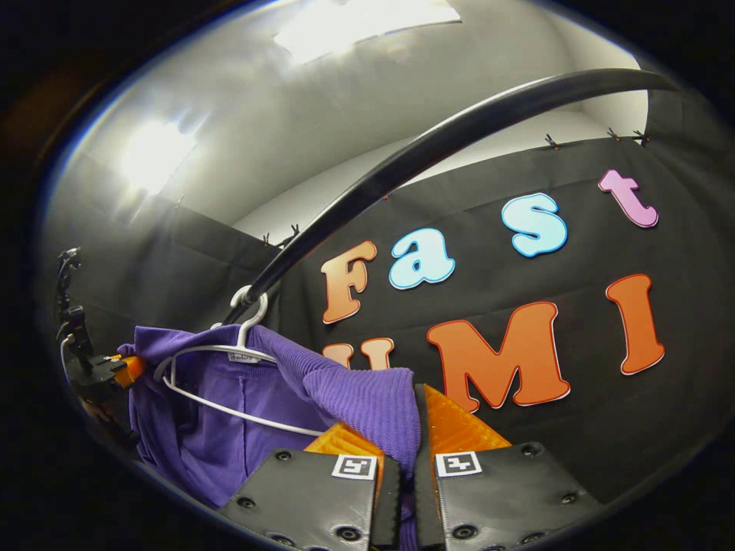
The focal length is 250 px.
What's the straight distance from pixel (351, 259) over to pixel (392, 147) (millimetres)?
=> The estimated distance from pixel (392, 147) to pixel (351, 259) is 1442 mm.
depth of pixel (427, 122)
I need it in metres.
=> From the lens, pixel (427, 122) is about 1.623 m away.
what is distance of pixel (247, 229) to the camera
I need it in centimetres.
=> From the viewpoint of this photo, pixel (247, 229) is 275.2 cm away.
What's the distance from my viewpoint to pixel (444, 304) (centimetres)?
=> From the viewpoint of this photo, pixel (444, 304) is 70.3 cm away.
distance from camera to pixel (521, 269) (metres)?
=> The distance between the lens and pixel (521, 269) is 0.597 m.
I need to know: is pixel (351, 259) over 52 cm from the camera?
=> Yes.
